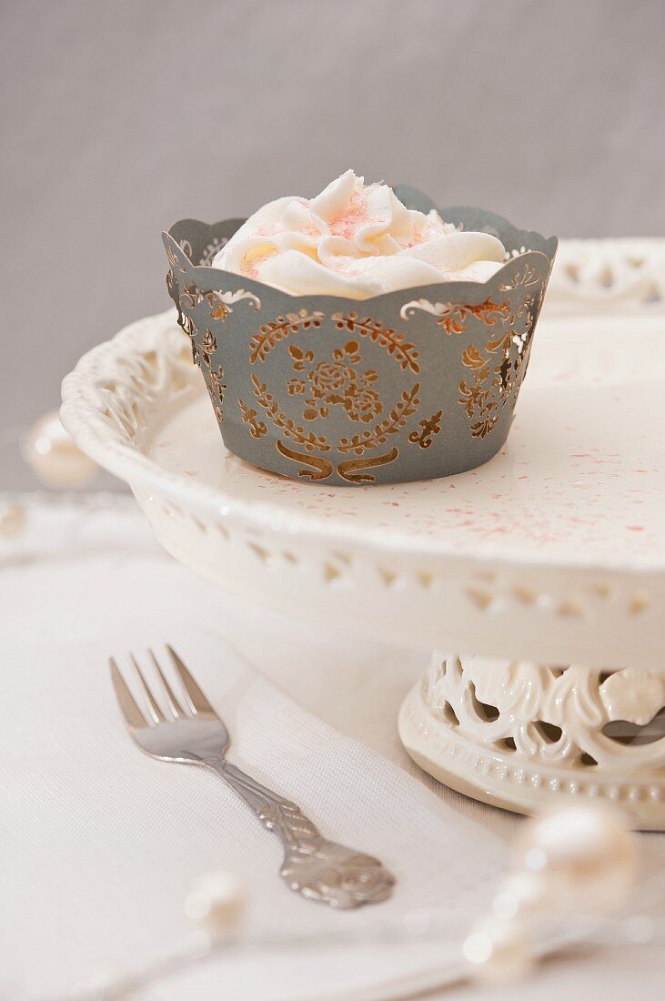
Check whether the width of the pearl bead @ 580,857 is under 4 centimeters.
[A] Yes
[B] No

[A] Yes

